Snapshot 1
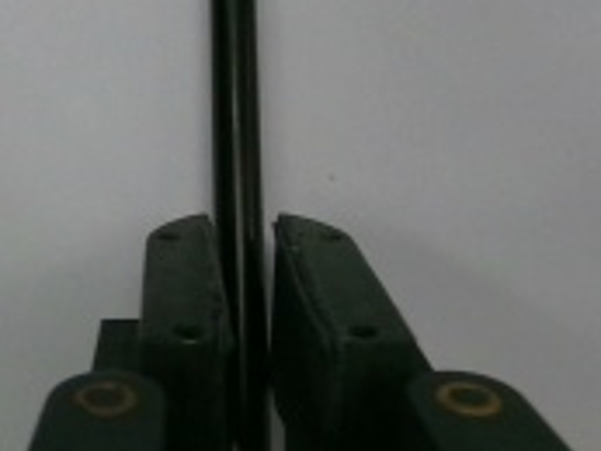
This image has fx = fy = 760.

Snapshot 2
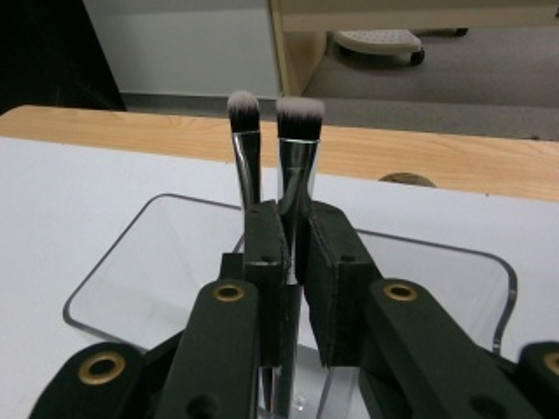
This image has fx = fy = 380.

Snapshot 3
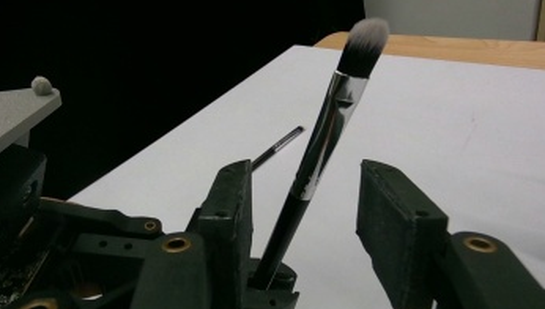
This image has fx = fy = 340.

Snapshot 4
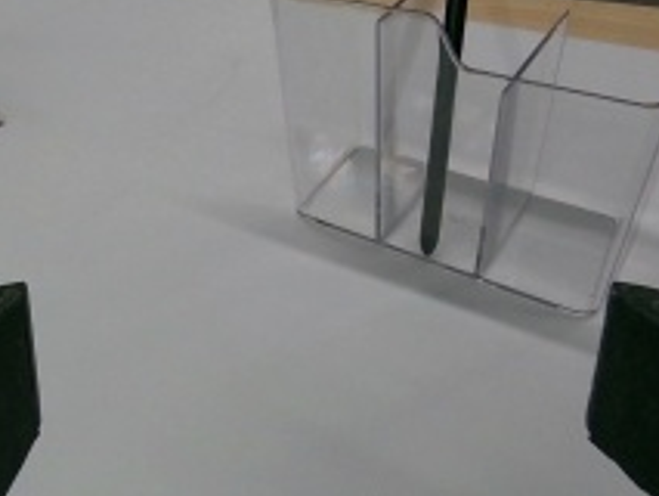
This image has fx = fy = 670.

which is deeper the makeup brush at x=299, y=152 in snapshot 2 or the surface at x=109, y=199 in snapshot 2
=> surface at x=109, y=199 in snapshot 2
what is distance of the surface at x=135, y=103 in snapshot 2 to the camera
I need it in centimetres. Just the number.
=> 166.9
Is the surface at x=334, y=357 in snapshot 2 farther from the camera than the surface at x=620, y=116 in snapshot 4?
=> no
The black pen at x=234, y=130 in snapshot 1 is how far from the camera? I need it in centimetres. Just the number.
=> 11.4
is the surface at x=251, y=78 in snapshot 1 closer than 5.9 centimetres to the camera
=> no
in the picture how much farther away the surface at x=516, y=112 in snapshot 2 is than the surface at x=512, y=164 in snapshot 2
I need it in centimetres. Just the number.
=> 102.5
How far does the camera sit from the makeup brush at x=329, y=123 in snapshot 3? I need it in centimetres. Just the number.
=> 9.1
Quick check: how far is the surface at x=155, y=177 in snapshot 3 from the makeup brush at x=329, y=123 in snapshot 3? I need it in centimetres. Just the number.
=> 38.0
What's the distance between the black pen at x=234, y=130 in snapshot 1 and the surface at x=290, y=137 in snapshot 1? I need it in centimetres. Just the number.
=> 1.0
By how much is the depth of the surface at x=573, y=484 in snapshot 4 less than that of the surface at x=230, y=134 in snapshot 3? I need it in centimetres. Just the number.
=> 24.8
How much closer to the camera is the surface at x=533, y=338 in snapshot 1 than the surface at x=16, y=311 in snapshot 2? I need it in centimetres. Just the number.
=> 12.7
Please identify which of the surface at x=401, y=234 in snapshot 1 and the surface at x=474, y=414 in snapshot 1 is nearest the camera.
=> surface at x=474, y=414 in snapshot 1
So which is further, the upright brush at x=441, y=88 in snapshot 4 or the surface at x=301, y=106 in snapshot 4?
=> surface at x=301, y=106 in snapshot 4
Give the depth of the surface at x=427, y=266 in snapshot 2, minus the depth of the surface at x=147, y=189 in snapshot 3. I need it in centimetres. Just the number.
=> -28.6
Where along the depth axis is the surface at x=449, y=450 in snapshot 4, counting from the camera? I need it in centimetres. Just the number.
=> 21.1
